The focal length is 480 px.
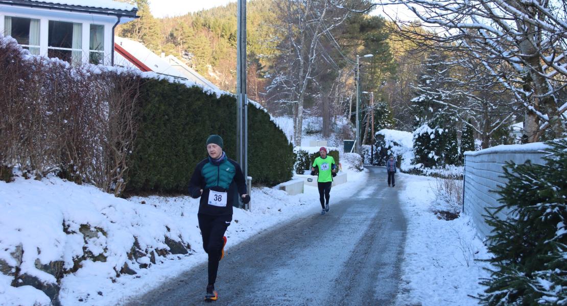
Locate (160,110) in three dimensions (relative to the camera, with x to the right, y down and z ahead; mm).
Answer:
(-2488, -860, 9617)

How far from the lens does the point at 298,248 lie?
26.1 ft

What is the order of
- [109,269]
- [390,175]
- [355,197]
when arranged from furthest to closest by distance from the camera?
1. [390,175]
2. [355,197]
3. [109,269]

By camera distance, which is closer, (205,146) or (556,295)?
(556,295)

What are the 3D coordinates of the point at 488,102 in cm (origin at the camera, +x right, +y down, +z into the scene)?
(475, -118, 1103)

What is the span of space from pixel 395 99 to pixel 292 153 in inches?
2060

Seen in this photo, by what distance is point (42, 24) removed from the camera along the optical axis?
18375 millimetres

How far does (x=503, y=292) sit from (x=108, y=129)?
6708 millimetres

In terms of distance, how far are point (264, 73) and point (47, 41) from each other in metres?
32.6

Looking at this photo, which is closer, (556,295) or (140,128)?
(556,295)

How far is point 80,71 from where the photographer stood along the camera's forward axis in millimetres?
7742

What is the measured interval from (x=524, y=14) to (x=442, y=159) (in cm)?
3251

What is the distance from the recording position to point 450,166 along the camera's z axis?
33.9 meters

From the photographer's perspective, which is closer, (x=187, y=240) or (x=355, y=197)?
(x=187, y=240)

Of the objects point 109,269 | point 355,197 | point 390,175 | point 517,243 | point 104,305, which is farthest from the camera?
point 390,175

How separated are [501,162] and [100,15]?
665 inches

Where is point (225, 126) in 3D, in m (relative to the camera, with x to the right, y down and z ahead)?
(-1.54, -0.71, 12.62)

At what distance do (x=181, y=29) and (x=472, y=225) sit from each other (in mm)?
71230

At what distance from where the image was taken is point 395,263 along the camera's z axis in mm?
6867

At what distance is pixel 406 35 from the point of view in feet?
20.5

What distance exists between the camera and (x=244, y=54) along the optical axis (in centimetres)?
1194

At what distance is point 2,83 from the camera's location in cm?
631

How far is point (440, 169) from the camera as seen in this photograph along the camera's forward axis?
36.3 metres
